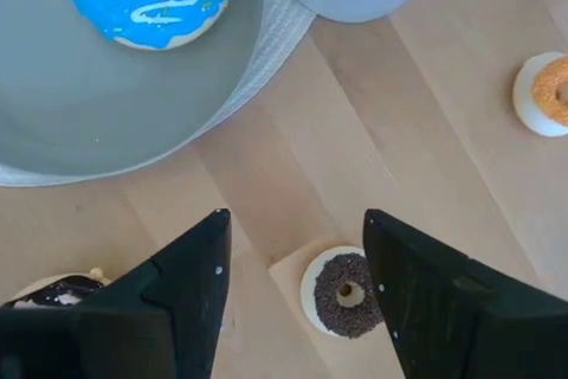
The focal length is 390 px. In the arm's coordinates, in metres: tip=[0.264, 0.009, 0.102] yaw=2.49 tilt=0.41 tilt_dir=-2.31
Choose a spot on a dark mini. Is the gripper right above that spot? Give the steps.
Dark mini: at (347, 294)
Spot straight below the gripper: (283, 209)
Error right in the picture: about 0.034 m
Error up in the picture: about -0.045 m
Picture right, in the arm's axes = (cos(yaw), sin(yaw)) = (cos(2.49), sin(2.49)) = (-0.795, 0.606)
Picture up, in the arm's axes = (-sin(yaw), cos(yaw)) = (-0.606, -0.795)
Move = error right * picture right + error up * picture up = 0.034 * (-0.795, 0.606) + (-0.045) * (-0.606, -0.795) = (0.000, 0.056) m
Target = tip + move = (0.264, 0.009) + (0.000, 0.056) = (0.264, 0.065) m
Distance to move = sqrt(0.000^2 + 0.056^2) = 0.056 m
Lined up (within 0.02 m)? 0.056 >= 0.02, so no
